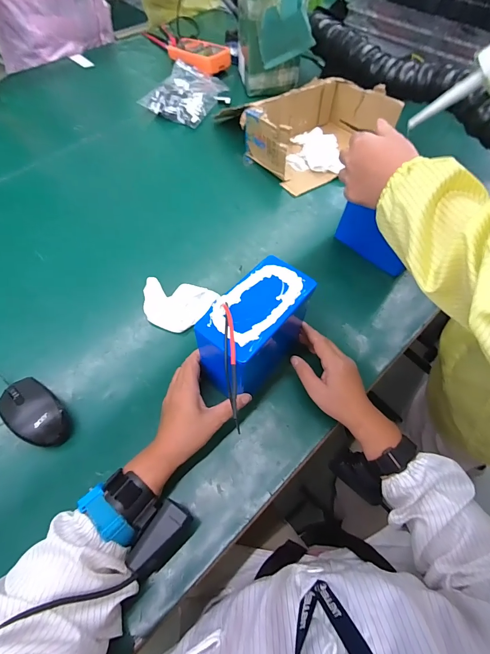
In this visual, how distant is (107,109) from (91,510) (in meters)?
1.031

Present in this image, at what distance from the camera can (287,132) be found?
0.634 metres

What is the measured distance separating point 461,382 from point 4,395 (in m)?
0.660

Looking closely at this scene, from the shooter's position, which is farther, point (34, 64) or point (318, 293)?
point (34, 64)

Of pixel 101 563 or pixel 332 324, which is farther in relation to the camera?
pixel 332 324

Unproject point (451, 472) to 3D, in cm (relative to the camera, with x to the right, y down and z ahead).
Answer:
(22.8, 16.1, 36.6)

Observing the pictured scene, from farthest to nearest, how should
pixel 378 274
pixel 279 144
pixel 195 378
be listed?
1. pixel 279 144
2. pixel 378 274
3. pixel 195 378

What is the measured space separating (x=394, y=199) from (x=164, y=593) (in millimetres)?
481

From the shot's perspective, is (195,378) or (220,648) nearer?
(220,648)

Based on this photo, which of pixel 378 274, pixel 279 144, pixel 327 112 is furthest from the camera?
pixel 327 112

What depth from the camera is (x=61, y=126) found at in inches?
35.79

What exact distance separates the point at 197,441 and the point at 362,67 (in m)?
0.881

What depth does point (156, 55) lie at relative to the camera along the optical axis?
98.2cm

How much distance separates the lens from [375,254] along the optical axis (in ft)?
1.850

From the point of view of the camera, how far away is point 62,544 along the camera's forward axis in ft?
1.004

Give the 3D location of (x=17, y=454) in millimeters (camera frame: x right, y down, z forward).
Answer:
(-292, 164, 424)

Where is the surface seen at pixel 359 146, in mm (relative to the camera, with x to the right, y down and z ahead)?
(140, -222, 406)

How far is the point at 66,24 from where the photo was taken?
916 millimetres

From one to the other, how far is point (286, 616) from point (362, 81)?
976 mm

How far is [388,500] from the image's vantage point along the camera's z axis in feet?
1.294

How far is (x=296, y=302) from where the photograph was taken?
0.374 meters

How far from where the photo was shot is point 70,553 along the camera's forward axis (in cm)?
30.3

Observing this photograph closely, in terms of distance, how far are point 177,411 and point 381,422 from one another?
0.251 metres
